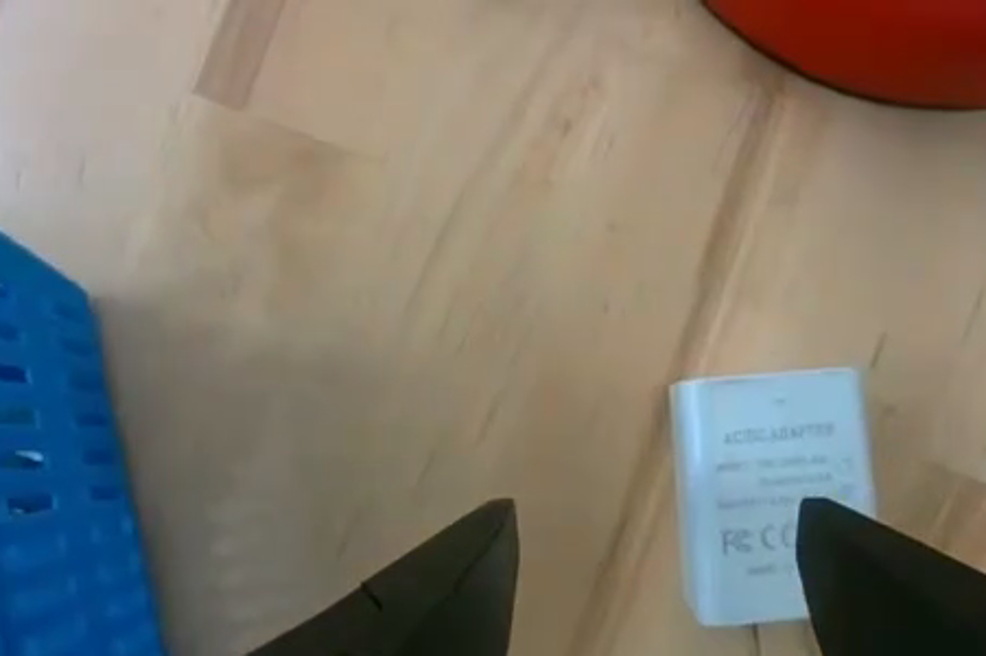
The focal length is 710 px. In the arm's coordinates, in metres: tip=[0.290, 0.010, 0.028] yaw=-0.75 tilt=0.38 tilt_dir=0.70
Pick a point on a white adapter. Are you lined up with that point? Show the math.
White adapter: at (770, 427)
Where the gripper would land: (638, 494)
Gap right in the image ≈ 0.023 m
Gap up in the image ≈ 0.015 m
Image right, in the arm's axes = (cos(yaw), sin(yaw)) = (cos(-0.75), sin(-0.75)) = (0.732, -0.682)
Image up, in the arm's axes = (-sin(yaw), cos(yaw)) = (0.682, 0.732)
Move = gap right × image right + gap up × image up = 0.023 × (0.732, -0.682) + 0.015 × (0.682, 0.732) = (0.027, -0.005) m
Target = tip + move = (0.290, 0.010) + (0.027, -0.005) = (0.317, 0.005) m
Distance to move = √(0.027² + (-0.005)²) = 0.027 m
Lined up (within 0.02 m)? 0.027 ≥ 0.02, so no
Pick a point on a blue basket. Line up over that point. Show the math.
Blue basket: at (20, 582)
Where the gripper would land: (638, 494)
Gap right in the image ≈ -0.097 m
Gap up in the image ≈ -0.009 m
Image right, in the arm's axes = (cos(yaw), sin(yaw)) = (cos(-0.75), sin(-0.75)) = (0.732, -0.682)
Image up, in the arm's axes = (-sin(yaw), cos(yaw)) = (0.682, 0.732)
Move = gap right × image right + gap up × image up = -0.097 × (0.732, -0.682) + (-0.009) × (0.682, 0.732) = (-0.077, 0.060) m
Target = tip + move = (0.290, 0.010) + (-0.077, 0.060) = (0.213, 0.070) m
Distance to move = √((-0.077)² + 0.060²) = 0.098 m
Lined up before the move (within 0.02 m)? 0.098 ≥ 0.02, so no
